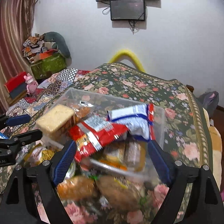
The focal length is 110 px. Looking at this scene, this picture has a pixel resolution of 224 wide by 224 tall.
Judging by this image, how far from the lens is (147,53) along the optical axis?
3.724 feet

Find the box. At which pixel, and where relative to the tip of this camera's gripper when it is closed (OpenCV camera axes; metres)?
(159,120), offset (0.099, -0.021, 0.079)

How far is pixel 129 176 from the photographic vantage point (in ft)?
0.44

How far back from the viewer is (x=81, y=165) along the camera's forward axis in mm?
204

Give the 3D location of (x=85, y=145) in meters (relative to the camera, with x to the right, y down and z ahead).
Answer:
(-0.039, 0.049, 0.148)

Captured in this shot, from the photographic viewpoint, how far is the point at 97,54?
1.34 metres

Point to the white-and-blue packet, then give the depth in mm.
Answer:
(132, 120), 187 mm

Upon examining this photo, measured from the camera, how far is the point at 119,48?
3.948 feet

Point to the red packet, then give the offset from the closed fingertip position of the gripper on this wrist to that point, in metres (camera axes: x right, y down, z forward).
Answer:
[97, 136], offset (-0.022, -0.003, 0.030)

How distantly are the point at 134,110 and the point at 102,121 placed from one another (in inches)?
2.59

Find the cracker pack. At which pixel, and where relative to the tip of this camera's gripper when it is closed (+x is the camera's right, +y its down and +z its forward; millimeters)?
(56, 119), offset (-110, -26, 60)

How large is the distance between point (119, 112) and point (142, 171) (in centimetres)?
12.6

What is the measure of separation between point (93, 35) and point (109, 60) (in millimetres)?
437

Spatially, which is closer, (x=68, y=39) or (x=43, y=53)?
(x=43, y=53)

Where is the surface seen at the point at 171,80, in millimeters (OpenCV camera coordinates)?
(348, -185, 534)

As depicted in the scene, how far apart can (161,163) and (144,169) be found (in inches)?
5.07

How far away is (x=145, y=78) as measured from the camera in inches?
22.29

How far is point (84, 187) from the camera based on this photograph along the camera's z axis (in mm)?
115

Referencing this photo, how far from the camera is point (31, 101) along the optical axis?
2.435 feet

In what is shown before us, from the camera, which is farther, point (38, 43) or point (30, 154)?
point (38, 43)

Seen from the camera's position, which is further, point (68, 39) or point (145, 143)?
point (68, 39)
